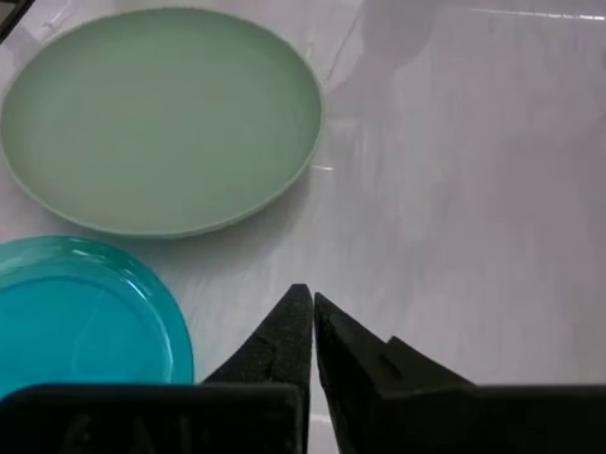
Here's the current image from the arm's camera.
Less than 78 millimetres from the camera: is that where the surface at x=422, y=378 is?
yep

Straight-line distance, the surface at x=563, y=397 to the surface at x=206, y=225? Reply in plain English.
Close to 185 millimetres.

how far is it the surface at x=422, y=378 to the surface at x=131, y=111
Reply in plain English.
About 268 millimetres.

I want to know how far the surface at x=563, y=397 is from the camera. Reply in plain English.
Depth: 38 millimetres.

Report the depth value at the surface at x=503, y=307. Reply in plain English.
That's 230 millimetres.

